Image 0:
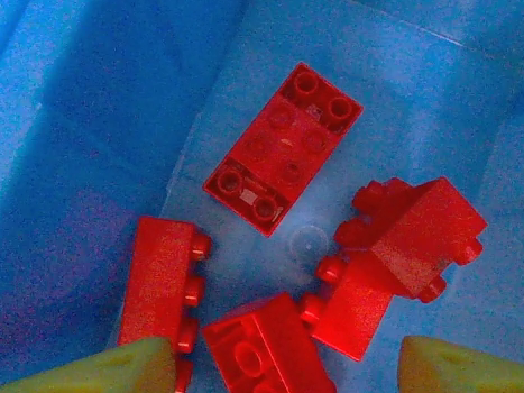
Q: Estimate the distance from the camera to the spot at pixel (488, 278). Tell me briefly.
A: Roughly 0.157 m.
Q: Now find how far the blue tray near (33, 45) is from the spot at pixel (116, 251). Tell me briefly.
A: Approximately 0.077 m.
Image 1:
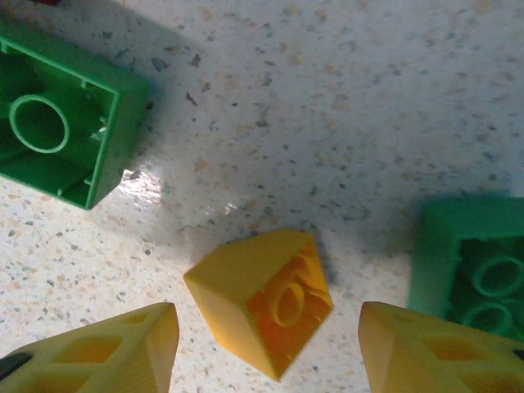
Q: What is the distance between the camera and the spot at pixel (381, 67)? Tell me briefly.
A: Roughly 0.085 m from the viewpoint.
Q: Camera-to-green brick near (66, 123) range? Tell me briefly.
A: It's about 0.071 m away.
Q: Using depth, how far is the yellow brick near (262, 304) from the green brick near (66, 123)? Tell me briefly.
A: About 0.066 m apart.
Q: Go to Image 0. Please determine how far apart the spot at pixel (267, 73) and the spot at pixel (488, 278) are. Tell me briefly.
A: Around 0.121 m, point to point.
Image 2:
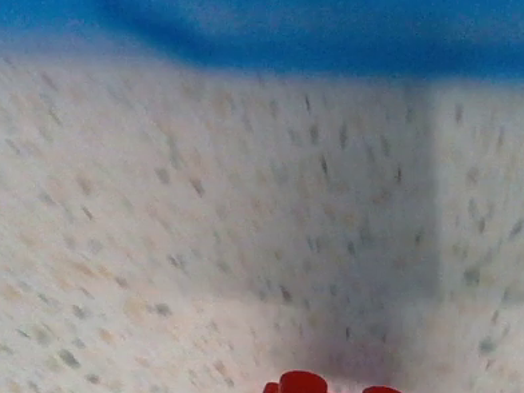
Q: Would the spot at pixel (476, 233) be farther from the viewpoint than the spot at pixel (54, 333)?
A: No.
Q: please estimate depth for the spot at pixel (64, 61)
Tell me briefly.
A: Its depth is about 0.127 m.
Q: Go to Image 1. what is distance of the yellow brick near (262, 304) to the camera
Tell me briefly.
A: Approximately 0.089 m.
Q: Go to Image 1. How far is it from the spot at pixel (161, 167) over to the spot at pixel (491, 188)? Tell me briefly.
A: About 0.103 m.
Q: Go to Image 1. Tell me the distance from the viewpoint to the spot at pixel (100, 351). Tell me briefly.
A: Approximately 0.072 m.
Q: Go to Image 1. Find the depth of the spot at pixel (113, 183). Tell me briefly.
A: I'd estimate 0.089 m.
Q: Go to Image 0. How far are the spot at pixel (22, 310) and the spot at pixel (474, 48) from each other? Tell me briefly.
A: Straight line: 0.198 m.
